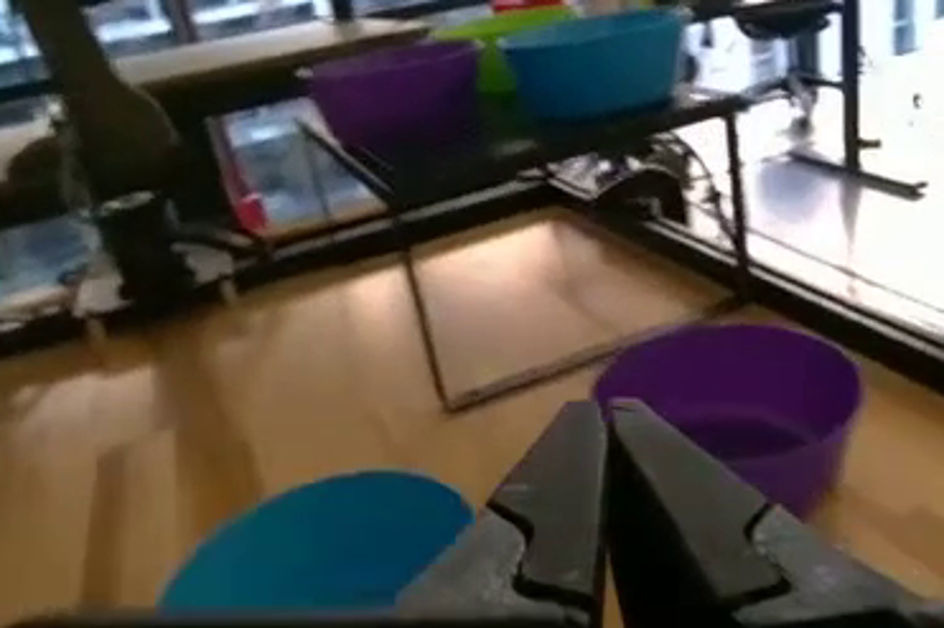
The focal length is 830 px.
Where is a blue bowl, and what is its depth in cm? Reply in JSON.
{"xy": [599, 62], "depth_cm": 46.5}
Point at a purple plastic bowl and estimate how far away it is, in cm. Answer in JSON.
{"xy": [751, 387], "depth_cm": 41.2}
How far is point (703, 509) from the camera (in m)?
0.07
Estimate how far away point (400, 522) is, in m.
0.34
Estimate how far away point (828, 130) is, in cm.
348.4
